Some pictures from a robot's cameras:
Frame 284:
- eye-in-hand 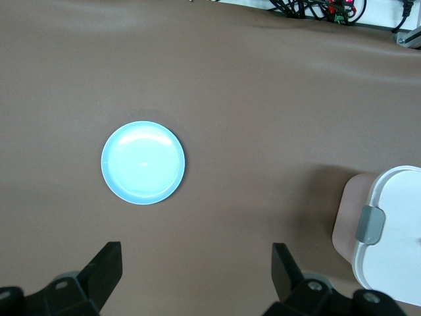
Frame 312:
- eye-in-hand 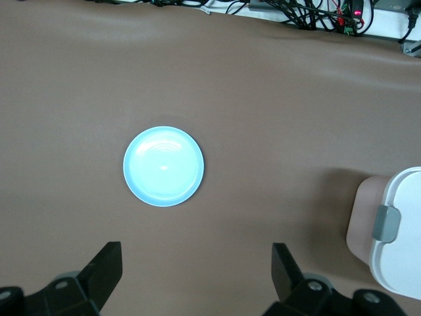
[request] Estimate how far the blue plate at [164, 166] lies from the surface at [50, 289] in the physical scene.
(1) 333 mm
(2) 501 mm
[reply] 2
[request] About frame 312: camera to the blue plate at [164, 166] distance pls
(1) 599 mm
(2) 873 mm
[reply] 1
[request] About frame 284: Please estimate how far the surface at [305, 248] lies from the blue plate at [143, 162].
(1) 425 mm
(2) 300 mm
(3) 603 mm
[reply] 1
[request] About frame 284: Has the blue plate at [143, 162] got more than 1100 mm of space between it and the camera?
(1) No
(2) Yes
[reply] 1
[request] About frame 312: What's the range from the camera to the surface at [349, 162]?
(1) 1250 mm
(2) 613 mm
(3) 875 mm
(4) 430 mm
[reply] 2
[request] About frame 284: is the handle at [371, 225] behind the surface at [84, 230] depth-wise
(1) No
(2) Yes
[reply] 1
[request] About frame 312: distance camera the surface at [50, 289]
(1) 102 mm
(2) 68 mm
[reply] 1
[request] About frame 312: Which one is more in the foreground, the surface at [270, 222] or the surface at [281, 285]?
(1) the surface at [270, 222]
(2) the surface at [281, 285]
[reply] 2
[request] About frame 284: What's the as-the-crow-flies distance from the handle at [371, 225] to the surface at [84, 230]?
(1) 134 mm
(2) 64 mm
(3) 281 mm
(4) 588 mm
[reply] 4
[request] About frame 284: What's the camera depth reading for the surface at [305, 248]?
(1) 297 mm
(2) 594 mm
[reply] 2
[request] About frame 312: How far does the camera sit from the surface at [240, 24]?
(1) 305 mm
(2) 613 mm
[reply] 2
